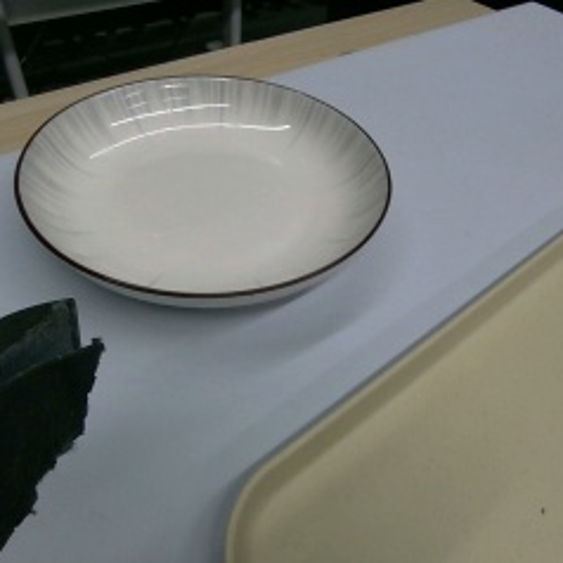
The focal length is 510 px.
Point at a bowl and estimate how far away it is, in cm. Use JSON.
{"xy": [202, 190], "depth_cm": 28.8}
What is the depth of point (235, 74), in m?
0.446
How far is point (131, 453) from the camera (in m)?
0.186
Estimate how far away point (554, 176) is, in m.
0.337
